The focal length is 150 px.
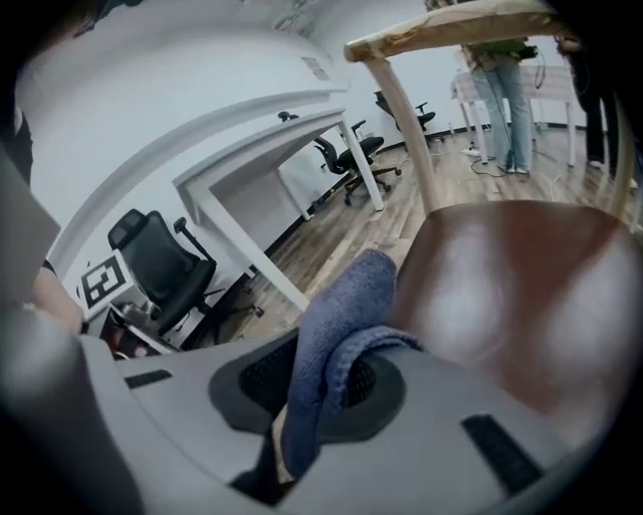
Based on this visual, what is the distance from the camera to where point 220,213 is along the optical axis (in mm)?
417

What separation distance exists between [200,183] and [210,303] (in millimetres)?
1189

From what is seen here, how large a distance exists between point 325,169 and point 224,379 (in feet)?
7.60

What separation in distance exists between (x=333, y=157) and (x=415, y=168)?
4.629ft

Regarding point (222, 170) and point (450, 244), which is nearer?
point (450, 244)

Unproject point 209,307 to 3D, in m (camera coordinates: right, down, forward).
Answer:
(-0.694, 0.331, 0.869)

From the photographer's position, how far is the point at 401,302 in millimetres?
141

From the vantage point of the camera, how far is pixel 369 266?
0.268 ft

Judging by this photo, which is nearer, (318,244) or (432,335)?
(432,335)

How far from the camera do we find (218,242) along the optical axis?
1201 millimetres

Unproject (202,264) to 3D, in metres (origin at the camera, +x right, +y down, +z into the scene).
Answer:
(-0.697, 0.041, 0.827)

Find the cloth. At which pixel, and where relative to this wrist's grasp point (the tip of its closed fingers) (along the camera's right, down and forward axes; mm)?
[341, 301], offset (21, -31, -32)

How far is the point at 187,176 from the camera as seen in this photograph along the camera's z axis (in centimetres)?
32.1

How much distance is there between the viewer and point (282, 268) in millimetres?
1246

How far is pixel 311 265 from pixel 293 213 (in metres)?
0.89

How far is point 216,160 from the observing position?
364mm

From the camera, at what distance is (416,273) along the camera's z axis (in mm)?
152

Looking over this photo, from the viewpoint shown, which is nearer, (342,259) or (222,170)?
(222,170)
